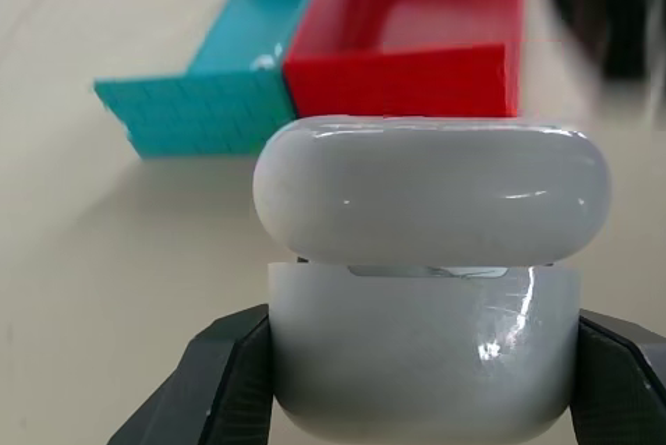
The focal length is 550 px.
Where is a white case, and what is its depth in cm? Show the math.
Pixel: (425, 364)
Edges: (428, 442), (432, 118)
Size in the image = √((432 − 428)² + (442 − 118)²) = 324 px
True size ≈ 4.9 cm
Distance = focal length × true size / size in the image = 550 × 4.9 / 324 = 8.3 cm
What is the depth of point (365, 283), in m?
0.083
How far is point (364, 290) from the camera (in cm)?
8.4
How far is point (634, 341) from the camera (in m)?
0.077
